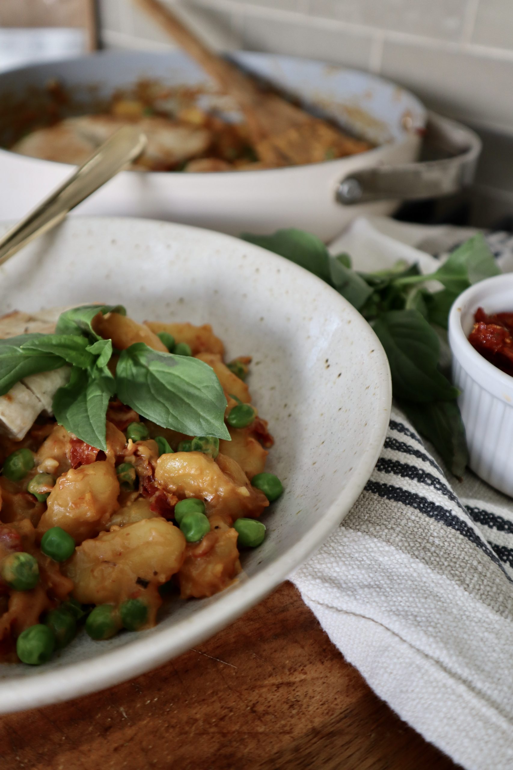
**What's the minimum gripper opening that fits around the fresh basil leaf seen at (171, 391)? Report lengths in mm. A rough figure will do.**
I'd estimate 28 mm.

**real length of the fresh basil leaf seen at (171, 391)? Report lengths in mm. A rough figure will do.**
51 mm or so.

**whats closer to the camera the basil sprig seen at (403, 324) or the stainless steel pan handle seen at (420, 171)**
Should be the basil sprig.

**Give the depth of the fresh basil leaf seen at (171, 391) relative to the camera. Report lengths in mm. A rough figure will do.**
It's 366 mm away.

